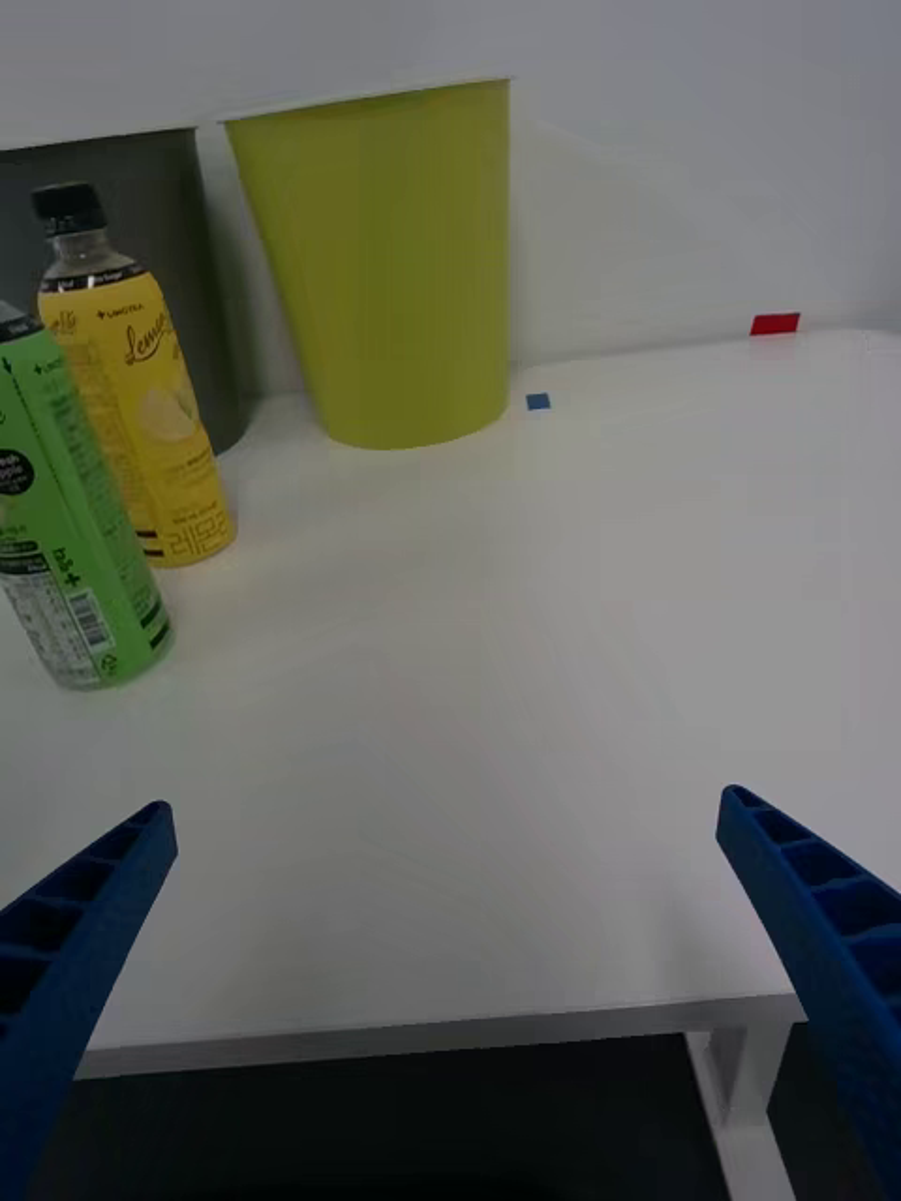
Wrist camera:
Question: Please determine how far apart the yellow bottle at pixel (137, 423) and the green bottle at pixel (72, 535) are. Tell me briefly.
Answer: Estimated: 11.0 centimeters.

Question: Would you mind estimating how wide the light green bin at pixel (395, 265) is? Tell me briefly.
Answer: Around 17.1 centimeters across.

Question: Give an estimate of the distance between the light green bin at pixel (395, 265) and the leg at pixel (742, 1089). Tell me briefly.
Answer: Somewhere around 99.0 centimeters.

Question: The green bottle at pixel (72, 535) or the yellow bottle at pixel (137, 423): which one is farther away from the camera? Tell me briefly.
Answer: It's the yellow bottle.

